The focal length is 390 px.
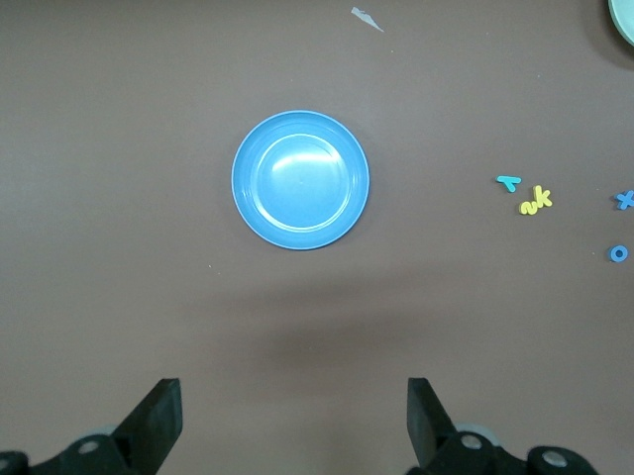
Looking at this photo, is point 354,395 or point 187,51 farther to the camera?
point 354,395

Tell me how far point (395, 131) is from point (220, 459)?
0.591 metres

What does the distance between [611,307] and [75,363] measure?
2.781 feet

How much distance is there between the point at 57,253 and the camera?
23.19 inches

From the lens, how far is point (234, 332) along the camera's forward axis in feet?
1.966

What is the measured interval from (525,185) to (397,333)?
11.60 inches

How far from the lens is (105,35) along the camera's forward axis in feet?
1.809

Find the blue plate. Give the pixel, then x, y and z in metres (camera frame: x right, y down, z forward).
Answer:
[300,179], at (-0.029, -0.092, 0.565)

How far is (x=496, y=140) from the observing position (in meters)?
0.561

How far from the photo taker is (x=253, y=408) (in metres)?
0.613

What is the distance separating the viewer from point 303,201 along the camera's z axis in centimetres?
56.8

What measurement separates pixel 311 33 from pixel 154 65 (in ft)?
0.768

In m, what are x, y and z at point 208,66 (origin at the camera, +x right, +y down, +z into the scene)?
(-0.162, -0.255, 0.555)

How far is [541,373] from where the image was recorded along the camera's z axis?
23.64 inches

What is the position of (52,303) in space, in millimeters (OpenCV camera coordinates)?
(-422, 97, 598)

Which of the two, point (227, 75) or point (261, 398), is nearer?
point (227, 75)

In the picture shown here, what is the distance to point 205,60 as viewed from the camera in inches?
21.81

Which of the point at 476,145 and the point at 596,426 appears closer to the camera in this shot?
the point at 476,145
